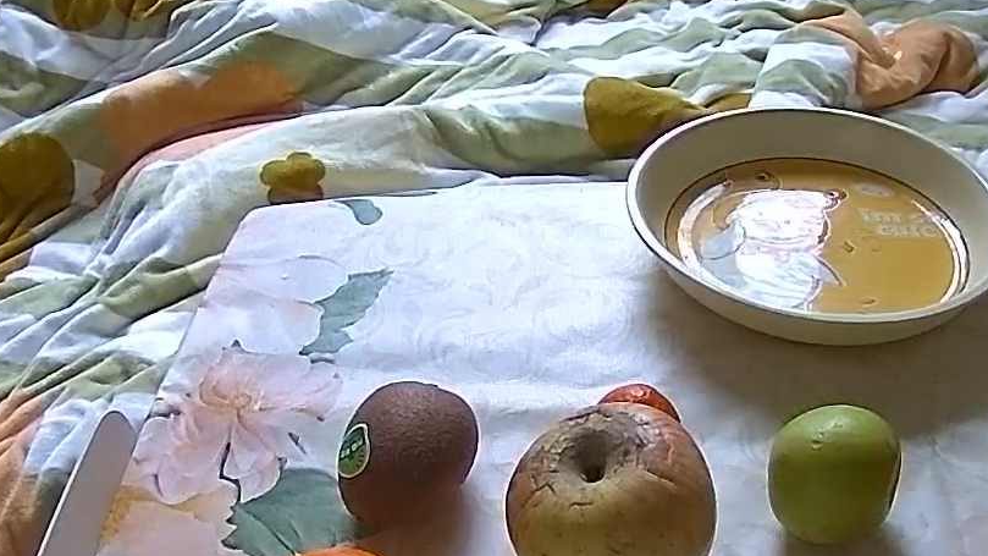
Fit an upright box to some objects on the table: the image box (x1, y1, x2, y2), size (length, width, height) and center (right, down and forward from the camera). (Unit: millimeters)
1. green fruit: [768, 404, 901, 544], [43, 35, 46], [118, 74, 301] mm
2. brown kiwi: [337, 381, 479, 529], [54, 41, 40], [-33, 71, 339] mm

